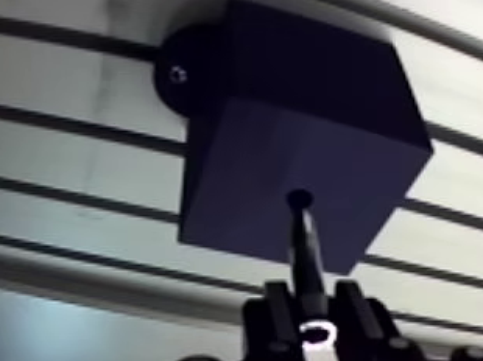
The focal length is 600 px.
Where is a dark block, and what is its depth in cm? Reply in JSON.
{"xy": [309, 122], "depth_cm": 18.8}
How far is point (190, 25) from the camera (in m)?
0.24
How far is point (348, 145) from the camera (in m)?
0.19
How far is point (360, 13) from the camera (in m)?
0.23
